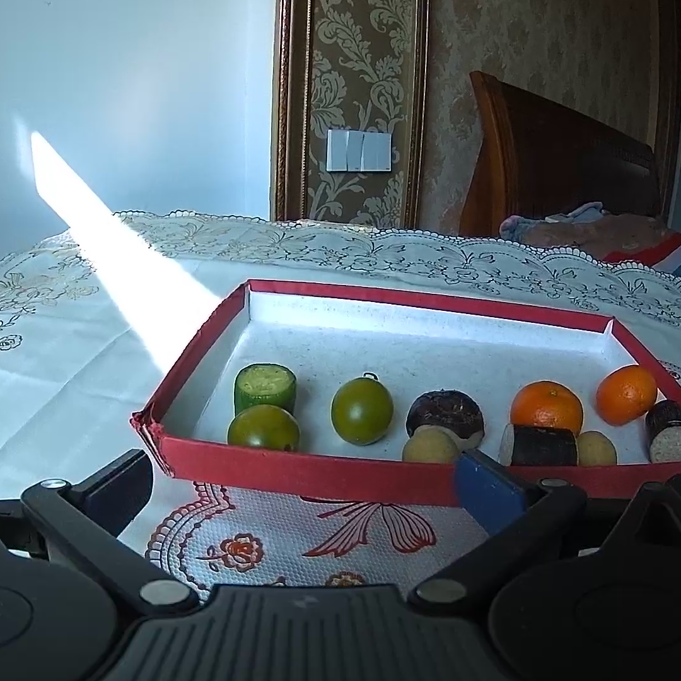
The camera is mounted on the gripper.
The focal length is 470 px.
> If the wrist turned the camera toward the red-rimmed white tray at x=483, y=349, would it be turning right or left?
right
> To have a horizontal scan of the image reach the cut green fruit at x=258, y=383 before the green round fruit at x=364, y=405, should it begin at the right or left edge?
left
> Scanning the photo from the right edge inward, does the cut green fruit at x=258, y=383 show up earlier than the green round fruit at x=364, y=405?
no
